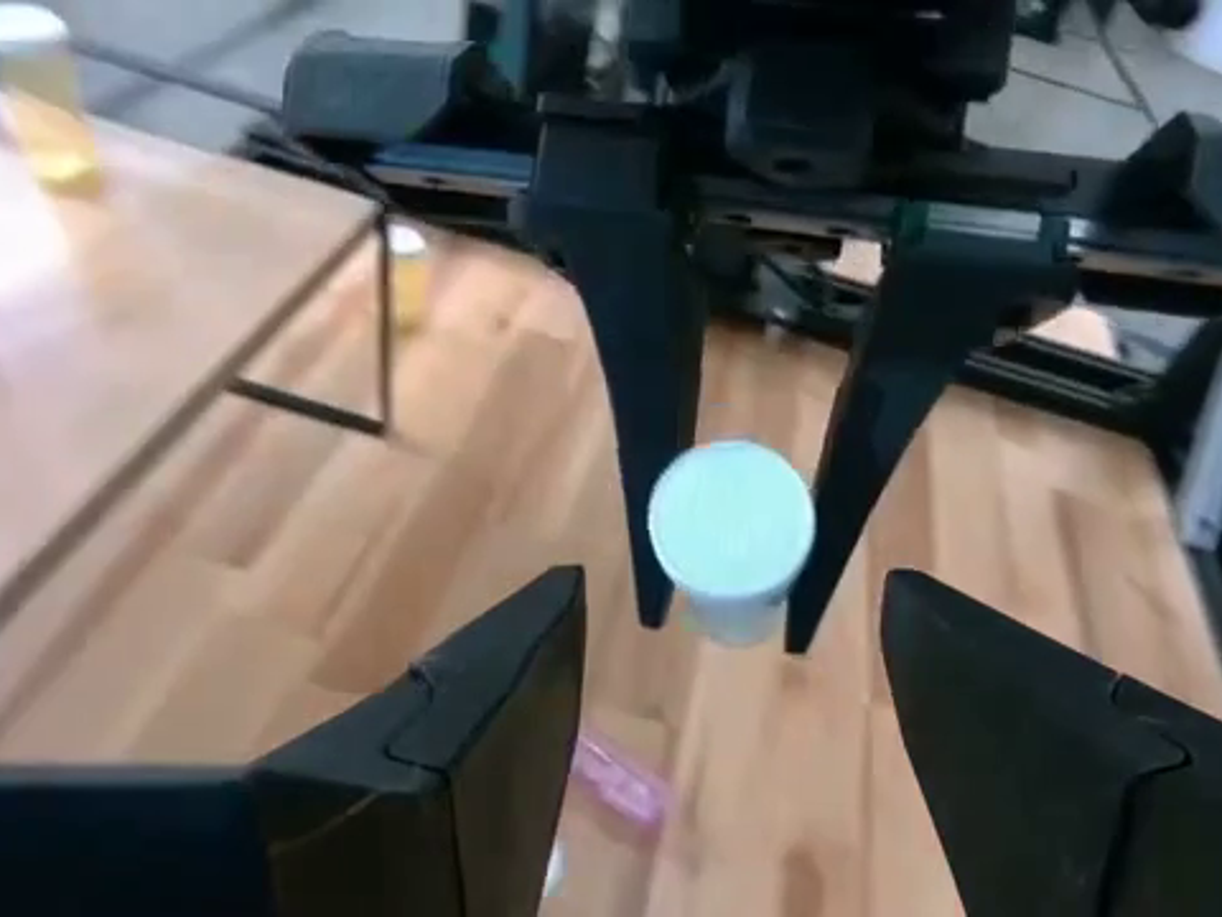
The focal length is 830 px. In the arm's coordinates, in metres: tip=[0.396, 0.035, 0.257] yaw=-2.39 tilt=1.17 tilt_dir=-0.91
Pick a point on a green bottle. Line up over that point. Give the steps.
Green bottle: at (731, 541)
Going straight down, the gripper lands: below the image
Gap right in the image ≈ 0.001 m
Gap up in the image ≈ 0.021 m
Image right, in the arm's axes = (cos(yaw), sin(yaw)) = (cos(-2.39), sin(-2.39)) = (-0.731, -0.683)
Image up, in the arm's axes = (-sin(yaw), cos(yaw)) = (0.683, -0.731)
Move = gap right × image right + gap up × image up = 0.001 × (-0.731, -0.683) + 0.021 × (0.683, -0.731) = (0.014, -0.016) m
Target = tip + move = (0.396, 0.035) + (0.014, -0.016) = (0.410, 0.019) m
Distance to move = √(0.014² + (-0.016)²) = 0.021 m
Lined up before the move (within 0.02 m)? 0.021 ≥ 0.02, so no
